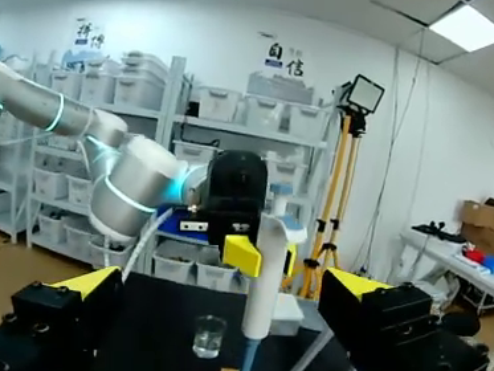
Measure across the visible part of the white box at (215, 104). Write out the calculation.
Actual size ~ 26.8 cm
Opposite edges: (199, 102), (237, 107)
Size in pixels = sqrt((237 - 199)**2 + (107 - 102)**2) = 38 px
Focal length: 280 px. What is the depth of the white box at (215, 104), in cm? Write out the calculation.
Distance = focal length * actual size / size in pixels = 280 * 26.8 / 38 = 197.5 cm
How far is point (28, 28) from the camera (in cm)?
244.3
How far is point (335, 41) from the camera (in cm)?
234.1
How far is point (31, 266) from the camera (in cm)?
181.3
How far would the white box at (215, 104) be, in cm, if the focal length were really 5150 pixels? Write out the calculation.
Distance = focal length * actual size / size in pixels = 5150 * 26.8 / 38 = 3632.1 cm
